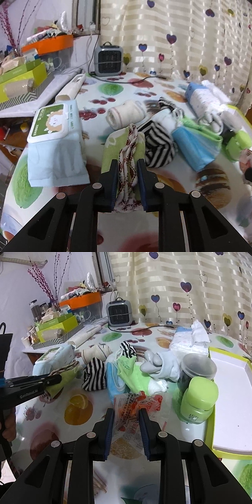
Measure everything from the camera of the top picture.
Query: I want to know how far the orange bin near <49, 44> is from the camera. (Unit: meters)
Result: Maybe 0.381 meters.
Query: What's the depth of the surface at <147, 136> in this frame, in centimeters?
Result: 18.3 centimeters or so.
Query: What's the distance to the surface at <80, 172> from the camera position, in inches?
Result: The depth is 5.2 inches.
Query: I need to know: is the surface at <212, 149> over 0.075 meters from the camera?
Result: Yes.
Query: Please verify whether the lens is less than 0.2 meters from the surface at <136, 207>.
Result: Yes.
